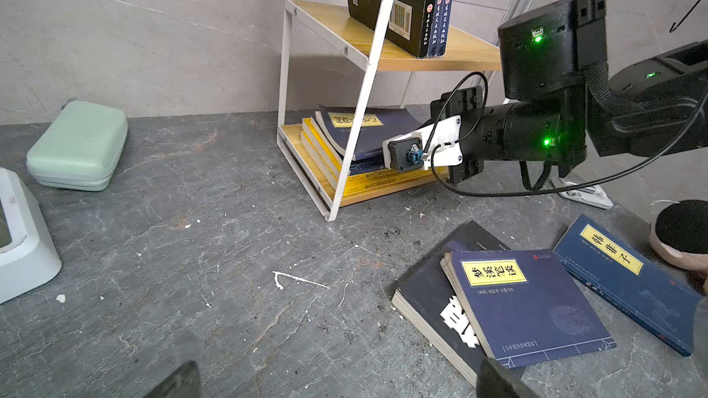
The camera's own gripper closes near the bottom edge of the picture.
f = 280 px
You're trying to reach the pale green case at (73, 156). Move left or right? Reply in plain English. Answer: Left, I think.
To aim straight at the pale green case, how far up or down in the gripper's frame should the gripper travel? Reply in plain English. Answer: That's 0.1 inches up, gripper frame.
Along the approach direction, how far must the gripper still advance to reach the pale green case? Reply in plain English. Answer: Looks like 10.8 inches.
